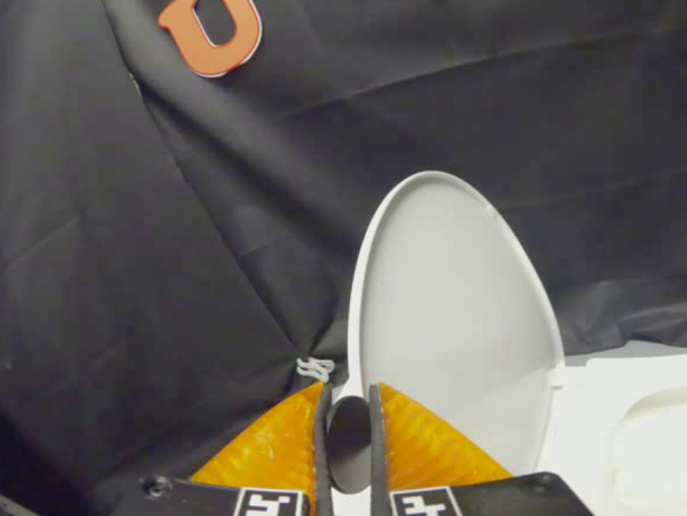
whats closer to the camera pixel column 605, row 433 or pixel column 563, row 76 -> pixel column 605, row 433
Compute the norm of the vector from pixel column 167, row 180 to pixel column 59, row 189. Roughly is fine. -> 34 centimeters
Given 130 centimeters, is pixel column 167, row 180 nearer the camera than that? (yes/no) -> yes
